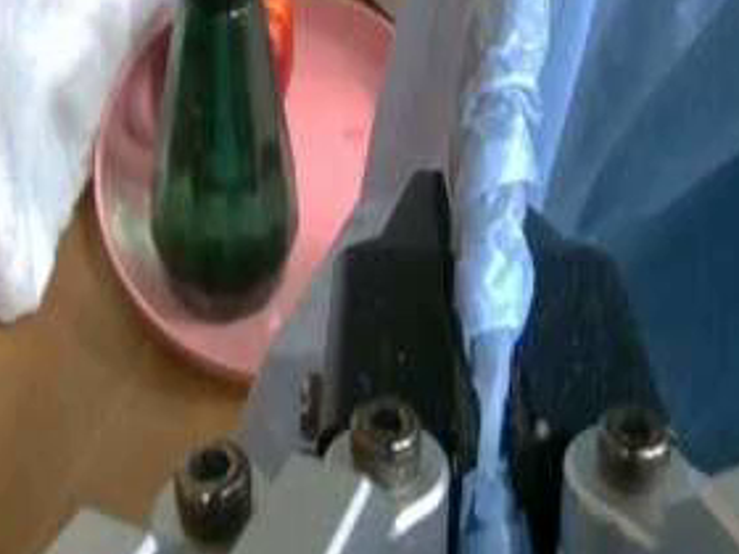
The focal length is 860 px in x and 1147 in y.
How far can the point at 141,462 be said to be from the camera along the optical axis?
44.5 cm

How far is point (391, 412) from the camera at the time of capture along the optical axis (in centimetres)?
9.4

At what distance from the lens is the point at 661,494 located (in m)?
0.09

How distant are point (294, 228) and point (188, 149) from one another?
81 millimetres

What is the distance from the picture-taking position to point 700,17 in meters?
0.19

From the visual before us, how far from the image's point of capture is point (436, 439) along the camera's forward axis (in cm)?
9.6

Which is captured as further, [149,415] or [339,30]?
[339,30]

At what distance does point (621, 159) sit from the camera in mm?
215

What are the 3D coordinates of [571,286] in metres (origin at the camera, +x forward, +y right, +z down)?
(0.110, 0.026, 0.001)

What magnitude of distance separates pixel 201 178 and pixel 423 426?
33.2cm

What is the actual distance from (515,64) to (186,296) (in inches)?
14.62

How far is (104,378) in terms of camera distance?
45.9 centimetres

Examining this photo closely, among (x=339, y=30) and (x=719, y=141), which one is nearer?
(x=719, y=141)

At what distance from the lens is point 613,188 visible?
22.0 cm

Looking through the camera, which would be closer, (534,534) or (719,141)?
(534,534)

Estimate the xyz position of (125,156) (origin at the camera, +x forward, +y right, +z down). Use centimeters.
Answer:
(49.3, -14.0, -5.2)

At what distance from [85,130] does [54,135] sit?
0.03 meters

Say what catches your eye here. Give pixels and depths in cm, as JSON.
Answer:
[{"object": "green bottle", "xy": [220, 154], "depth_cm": 40.6}]
